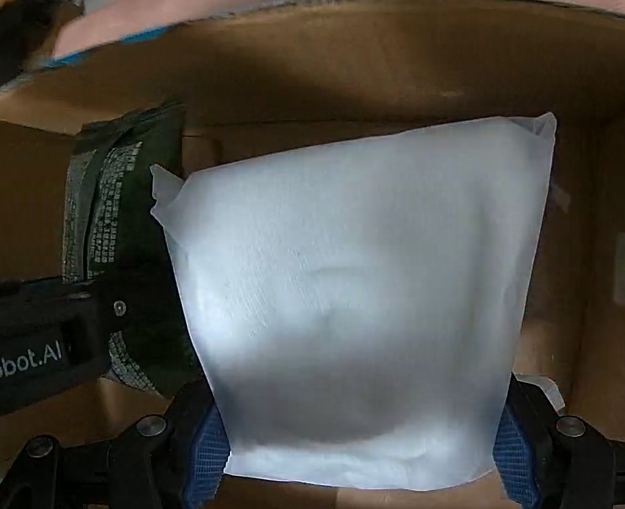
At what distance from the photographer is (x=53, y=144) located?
235 millimetres

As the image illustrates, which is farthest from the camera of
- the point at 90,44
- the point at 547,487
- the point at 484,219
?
the point at 90,44

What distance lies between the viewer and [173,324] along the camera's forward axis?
0.142 meters

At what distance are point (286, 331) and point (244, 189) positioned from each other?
0.106ft

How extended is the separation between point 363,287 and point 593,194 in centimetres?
13.4

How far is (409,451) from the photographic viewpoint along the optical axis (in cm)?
8.7

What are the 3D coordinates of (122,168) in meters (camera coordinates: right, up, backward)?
(-0.065, 0.028, -0.126)

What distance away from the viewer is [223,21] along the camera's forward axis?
0.097 m

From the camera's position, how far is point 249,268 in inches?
3.49

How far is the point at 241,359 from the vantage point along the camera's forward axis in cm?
9.3

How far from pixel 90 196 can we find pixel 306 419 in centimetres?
10.7

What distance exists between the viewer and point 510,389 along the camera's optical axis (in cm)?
8.6

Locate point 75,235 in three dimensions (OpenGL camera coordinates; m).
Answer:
(-0.093, 0.006, -0.140)

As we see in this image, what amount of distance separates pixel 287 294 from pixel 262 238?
13mm

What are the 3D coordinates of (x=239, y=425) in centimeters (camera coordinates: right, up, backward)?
(-1.9, -4.3, -9.6)

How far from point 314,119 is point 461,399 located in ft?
0.487

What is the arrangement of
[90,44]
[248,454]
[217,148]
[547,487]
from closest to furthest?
[547,487] → [248,454] → [217,148] → [90,44]

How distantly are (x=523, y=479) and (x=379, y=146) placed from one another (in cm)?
7.3

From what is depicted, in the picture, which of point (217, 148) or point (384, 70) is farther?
point (217, 148)

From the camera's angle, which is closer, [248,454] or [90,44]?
[248,454]

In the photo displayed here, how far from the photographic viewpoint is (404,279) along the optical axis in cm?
8.2

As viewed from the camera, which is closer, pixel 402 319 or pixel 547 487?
pixel 547 487

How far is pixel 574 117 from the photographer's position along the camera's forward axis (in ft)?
0.435
